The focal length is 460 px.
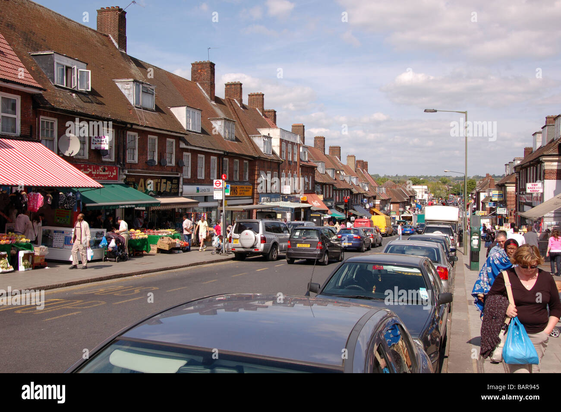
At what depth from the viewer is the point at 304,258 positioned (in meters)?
20.1

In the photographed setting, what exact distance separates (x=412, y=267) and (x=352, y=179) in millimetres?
69965

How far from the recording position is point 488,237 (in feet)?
138

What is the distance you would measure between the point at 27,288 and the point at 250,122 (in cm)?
3275

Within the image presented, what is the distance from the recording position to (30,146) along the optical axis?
56.9 feet

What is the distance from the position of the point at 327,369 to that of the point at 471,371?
4998 millimetres

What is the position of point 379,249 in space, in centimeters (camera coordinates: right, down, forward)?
(677, 298, 3111)

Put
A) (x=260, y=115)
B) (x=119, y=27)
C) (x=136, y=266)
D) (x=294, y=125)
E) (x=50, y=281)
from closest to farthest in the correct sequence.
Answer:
(x=50, y=281), (x=136, y=266), (x=119, y=27), (x=260, y=115), (x=294, y=125)

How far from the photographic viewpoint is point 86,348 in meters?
6.77

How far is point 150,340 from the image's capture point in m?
2.55

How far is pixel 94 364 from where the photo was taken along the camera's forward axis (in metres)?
2.67

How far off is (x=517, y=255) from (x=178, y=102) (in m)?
28.3

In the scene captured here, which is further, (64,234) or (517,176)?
(517,176)

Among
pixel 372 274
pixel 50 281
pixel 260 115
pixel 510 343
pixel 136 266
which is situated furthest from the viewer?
pixel 260 115

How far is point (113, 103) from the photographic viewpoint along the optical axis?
902 inches

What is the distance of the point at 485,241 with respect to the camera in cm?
4459

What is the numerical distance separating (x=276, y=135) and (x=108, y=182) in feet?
80.2

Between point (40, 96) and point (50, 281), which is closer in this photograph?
point (50, 281)

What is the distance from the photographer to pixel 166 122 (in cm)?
2655

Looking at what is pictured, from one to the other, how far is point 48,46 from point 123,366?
22.9 metres

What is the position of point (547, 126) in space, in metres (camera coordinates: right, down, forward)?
(25.14, -7.46, 43.06)

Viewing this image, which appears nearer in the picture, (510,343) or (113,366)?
(113,366)

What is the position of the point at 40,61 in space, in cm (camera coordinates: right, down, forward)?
(-1037, -624, 1975)
